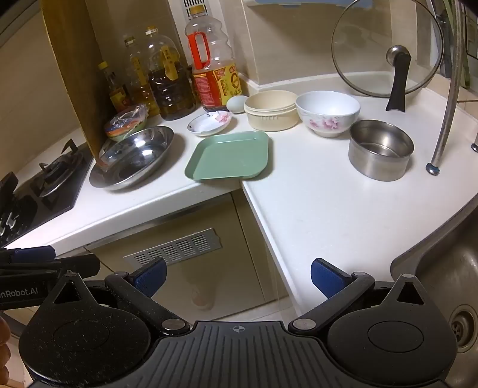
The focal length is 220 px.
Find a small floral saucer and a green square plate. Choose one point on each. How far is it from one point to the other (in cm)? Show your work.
Small floral saucer: pixel (210, 122), depth ≈ 51.0 cm
Green square plate: pixel (228, 156), depth ≈ 39.6 cm
Offset in the image plane ≈ 12.1 cm
Depth offset = 51.0 - 39.6 = 11.4 cm
Distance = sqrt(offset in the image plane^2 + depth offset^2) = sqrt(12.1^2 + 11.4^2) = 16.6 cm
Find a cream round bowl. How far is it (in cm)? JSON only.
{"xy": [271, 110], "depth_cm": 39.4}
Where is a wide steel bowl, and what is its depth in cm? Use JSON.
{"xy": [131, 157], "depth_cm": 48.5}
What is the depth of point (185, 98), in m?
0.566
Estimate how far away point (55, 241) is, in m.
0.354
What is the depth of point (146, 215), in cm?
37.4
